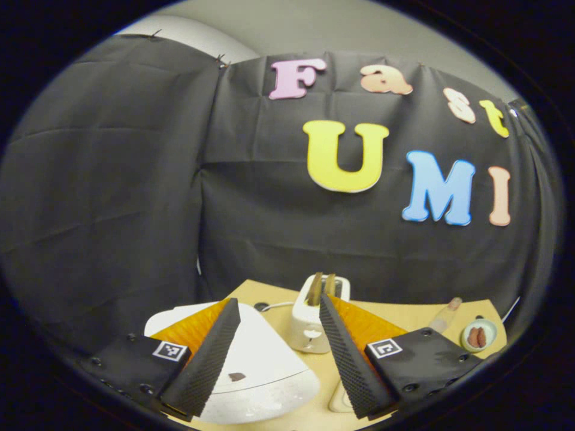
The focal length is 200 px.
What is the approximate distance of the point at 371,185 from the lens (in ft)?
2.178

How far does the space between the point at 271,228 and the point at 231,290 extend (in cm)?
44.1

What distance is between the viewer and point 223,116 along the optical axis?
0.775 m

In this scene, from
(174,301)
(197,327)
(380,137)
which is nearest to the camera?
(197,327)

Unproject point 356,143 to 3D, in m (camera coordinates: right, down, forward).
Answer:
(0.272, -0.315, 0.662)

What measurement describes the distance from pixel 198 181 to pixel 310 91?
696 millimetres

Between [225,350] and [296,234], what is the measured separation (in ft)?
2.215

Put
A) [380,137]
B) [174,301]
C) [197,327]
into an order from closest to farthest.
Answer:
[197,327] → [380,137] → [174,301]

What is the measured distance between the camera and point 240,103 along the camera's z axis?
2.465 ft

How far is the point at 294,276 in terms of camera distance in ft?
2.594

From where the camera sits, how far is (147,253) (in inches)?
24.75

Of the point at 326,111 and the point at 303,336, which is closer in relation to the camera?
the point at 303,336

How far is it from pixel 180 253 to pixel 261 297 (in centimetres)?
43.2

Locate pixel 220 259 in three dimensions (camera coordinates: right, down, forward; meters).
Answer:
(-0.322, 0.242, 0.863)

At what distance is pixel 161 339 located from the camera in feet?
0.220

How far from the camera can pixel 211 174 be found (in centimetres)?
81.6

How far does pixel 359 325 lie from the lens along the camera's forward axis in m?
0.092

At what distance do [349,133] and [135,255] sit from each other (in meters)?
1.028

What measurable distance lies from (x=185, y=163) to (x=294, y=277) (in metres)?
0.754

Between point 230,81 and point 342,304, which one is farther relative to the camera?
point 230,81

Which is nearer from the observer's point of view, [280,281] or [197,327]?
[197,327]

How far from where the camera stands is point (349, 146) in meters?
0.671

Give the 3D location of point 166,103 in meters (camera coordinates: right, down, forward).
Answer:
(-0.521, -0.567, 0.575)
